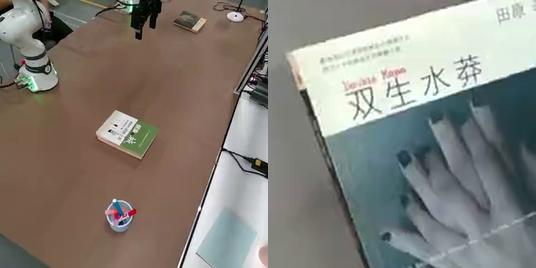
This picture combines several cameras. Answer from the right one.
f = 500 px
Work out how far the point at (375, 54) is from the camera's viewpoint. Around 288 millimeters.
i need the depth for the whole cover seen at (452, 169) Around 310 millimeters.
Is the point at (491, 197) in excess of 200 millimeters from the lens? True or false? True.
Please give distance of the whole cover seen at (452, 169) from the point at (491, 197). Around 34 millimeters.
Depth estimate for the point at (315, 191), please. Around 330 millimeters.
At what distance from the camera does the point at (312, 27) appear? Around 311 millimeters.
